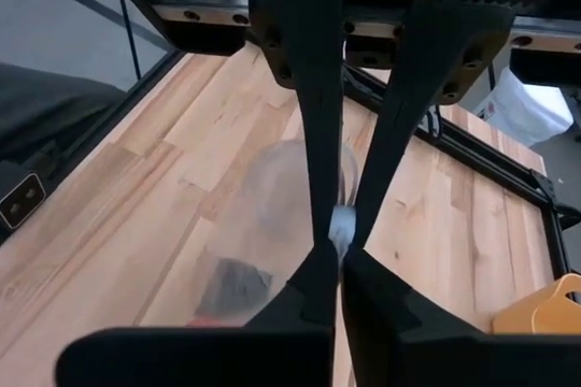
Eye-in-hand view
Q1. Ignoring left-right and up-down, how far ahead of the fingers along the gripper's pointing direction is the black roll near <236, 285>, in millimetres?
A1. 219 mm

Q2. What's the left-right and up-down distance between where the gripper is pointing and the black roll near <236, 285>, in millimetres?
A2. left by 88 mm and down by 165 mm

